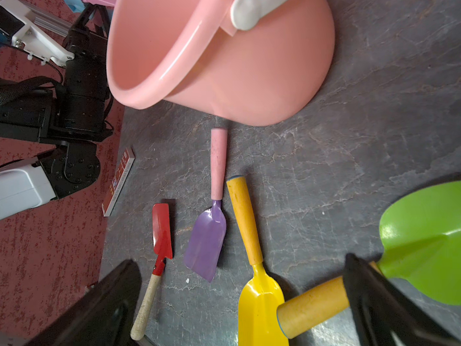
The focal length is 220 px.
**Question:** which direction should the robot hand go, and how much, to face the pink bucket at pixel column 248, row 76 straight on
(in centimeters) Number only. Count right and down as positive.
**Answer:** [+0.6, -5.5]

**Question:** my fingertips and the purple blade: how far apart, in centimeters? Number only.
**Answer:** 26.1

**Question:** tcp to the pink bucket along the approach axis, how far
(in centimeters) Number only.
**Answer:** 12.8

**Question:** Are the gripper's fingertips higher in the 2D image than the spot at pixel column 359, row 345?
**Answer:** yes

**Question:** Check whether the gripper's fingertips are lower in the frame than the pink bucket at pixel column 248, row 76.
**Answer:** yes

